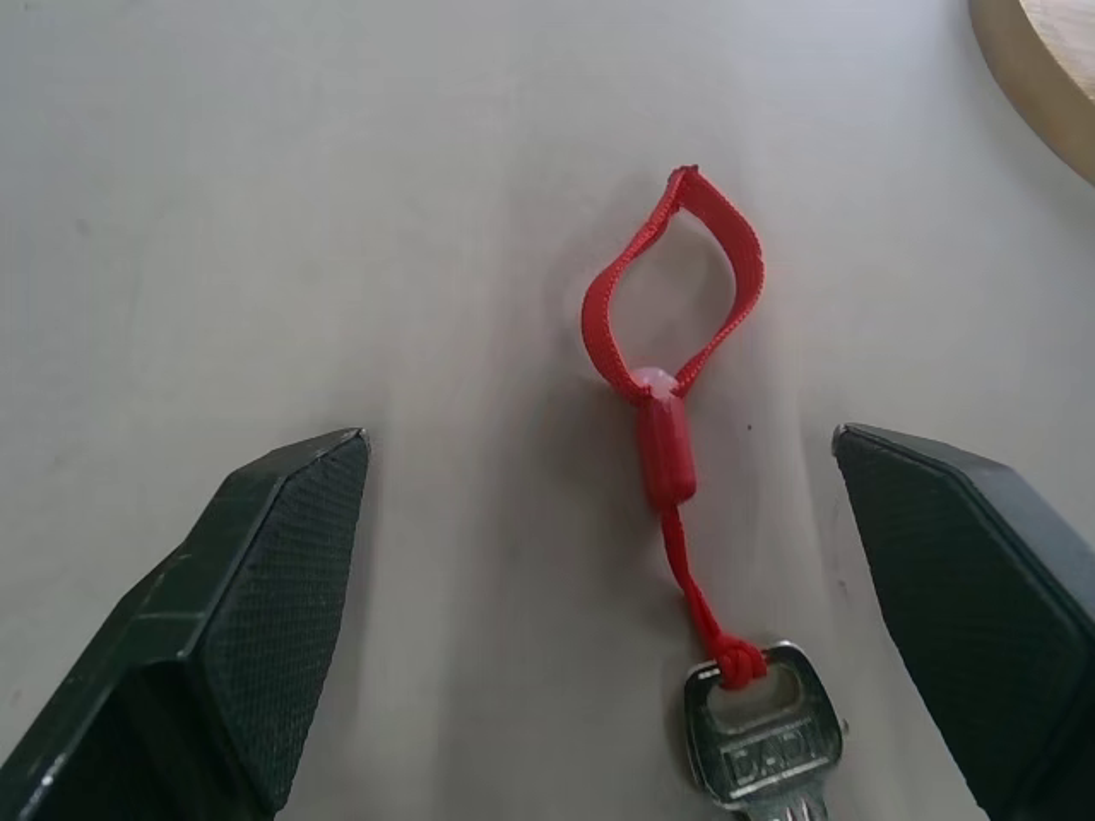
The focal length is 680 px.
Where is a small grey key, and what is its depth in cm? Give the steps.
Position in the image: (762, 765)
Edges: (688, 732), (842, 732)
Apparent span = 842 − 688 = 154 px
Physical span ≈ 2.3 cm
Depth = focal length × physical span ÷ apparent span = 680 × 2.3 ÷ 154 = 10.2 cm
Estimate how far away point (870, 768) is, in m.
0.10
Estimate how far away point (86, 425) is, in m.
0.10
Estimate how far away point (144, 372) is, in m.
0.11
